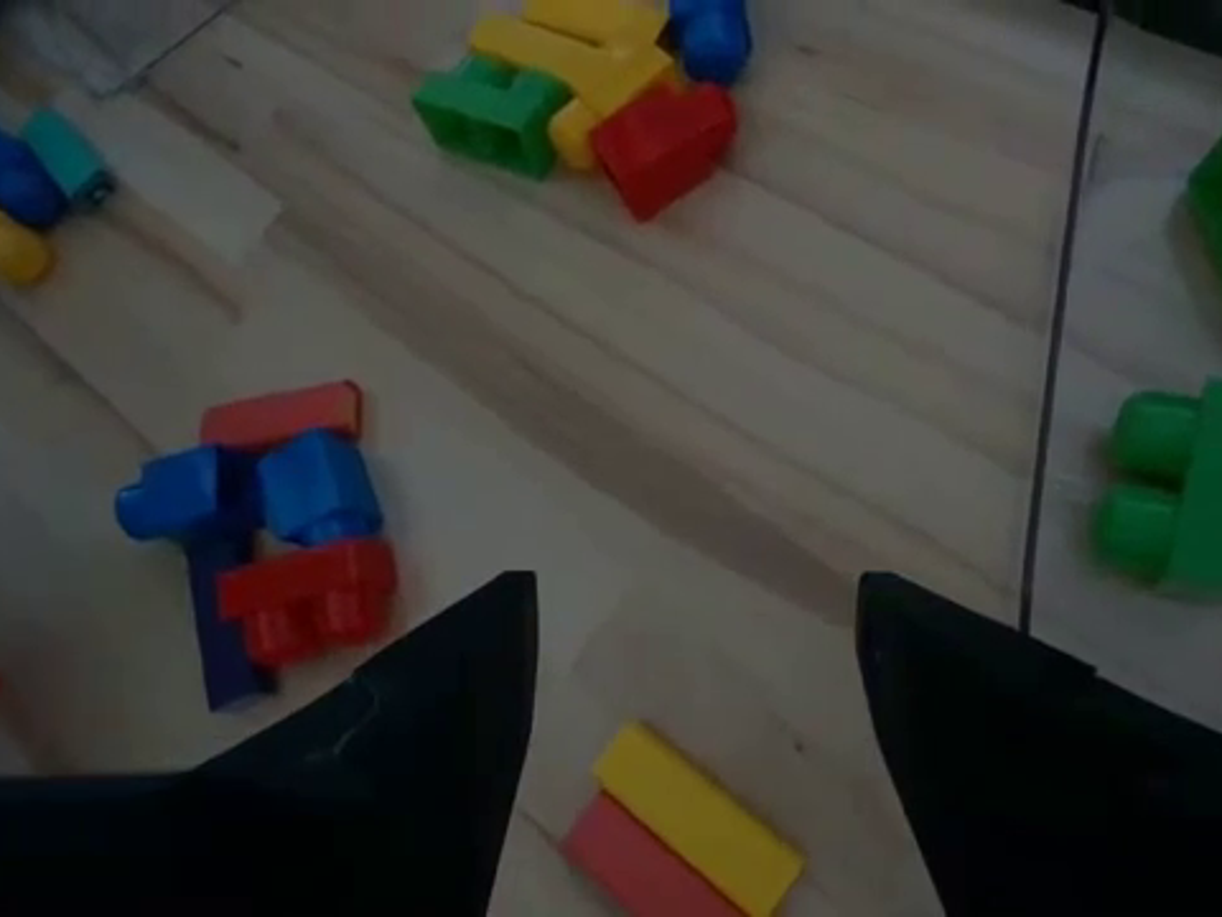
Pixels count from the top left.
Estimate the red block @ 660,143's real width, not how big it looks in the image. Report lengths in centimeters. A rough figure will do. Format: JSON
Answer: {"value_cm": 4}
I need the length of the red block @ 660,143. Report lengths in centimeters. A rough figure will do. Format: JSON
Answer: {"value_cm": 6}
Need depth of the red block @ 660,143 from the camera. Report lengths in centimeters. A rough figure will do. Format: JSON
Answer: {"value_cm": 34}
